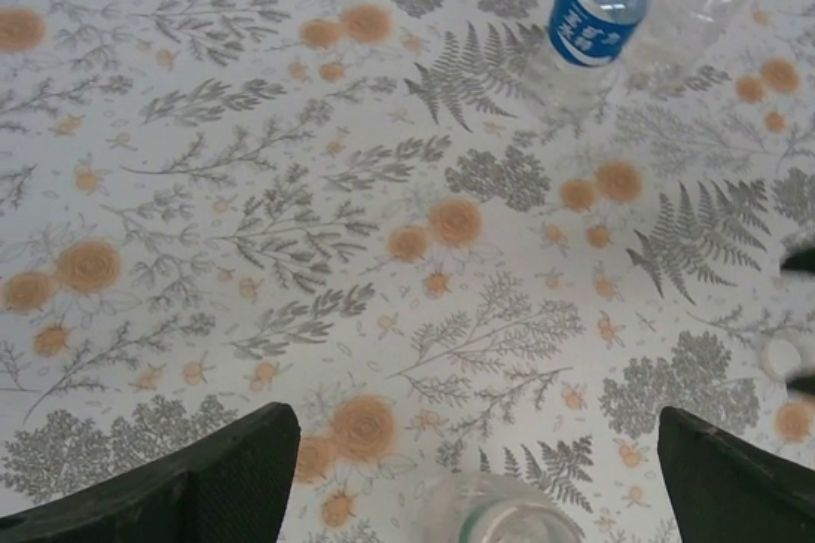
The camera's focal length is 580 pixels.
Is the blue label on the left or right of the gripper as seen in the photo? right
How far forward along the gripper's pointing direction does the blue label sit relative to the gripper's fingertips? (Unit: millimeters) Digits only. 339
